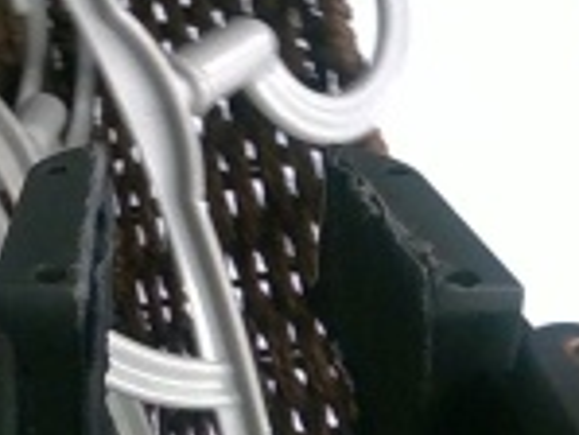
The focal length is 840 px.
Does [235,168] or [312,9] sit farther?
[235,168]

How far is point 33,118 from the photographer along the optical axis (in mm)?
217

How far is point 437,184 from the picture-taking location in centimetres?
46.8

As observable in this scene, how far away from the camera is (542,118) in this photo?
1.941 ft

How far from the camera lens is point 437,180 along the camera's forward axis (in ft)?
1.539

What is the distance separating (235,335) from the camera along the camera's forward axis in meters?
0.171

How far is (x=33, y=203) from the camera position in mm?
88

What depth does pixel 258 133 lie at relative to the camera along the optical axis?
23.6cm

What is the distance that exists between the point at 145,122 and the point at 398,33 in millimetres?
81

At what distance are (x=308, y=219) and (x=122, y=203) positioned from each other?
0.079 metres

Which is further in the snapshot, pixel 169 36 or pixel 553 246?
pixel 553 246

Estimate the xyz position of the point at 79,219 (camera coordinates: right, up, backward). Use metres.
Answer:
(-0.022, 0.000, -0.085)

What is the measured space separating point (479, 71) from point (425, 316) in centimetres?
48.7

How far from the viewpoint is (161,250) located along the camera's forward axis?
26.6cm

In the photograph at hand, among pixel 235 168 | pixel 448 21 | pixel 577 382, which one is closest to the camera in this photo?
pixel 577 382

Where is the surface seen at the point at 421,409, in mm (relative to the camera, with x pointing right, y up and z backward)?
(11, -17, -81)

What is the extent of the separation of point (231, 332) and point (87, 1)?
71 mm
